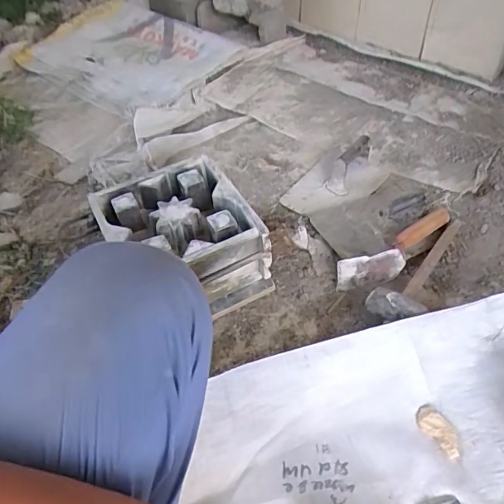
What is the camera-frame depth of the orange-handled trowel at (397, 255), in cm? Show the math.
Edges: (336, 280), (450, 219)
Actual size parallel to the image plane ≈ 22.7 cm
Apparent size = √((450 − 336)² + (280 − 219)²) = 129 px
Focal length ≈ 480 px
Depth = focal length × actual size / apparent size = 480 × 22.7 / 129 = 84.5 cm
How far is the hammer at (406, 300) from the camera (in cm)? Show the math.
Edges: (364, 305), (460, 223)
Actual size parallel to the image plane ≈ 21.7 cm
Apparent size = √((460 − 364)² + (305 − 223)²) = 126 px
Depth = focal length × actual size / apparent size = 480 × 21.7 / 126 = 82.7 cm
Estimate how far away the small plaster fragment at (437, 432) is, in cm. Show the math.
Edges: (417, 410), (460, 454)
Actual size parallel to the image plane ≈ 8.6 cm
Apparent size = √((460 − 417)² + (454 − 410)²) = 62 px
Depth = focal length × actual size / apparent size = 480 × 8.6 / 62 = 66.6 cm
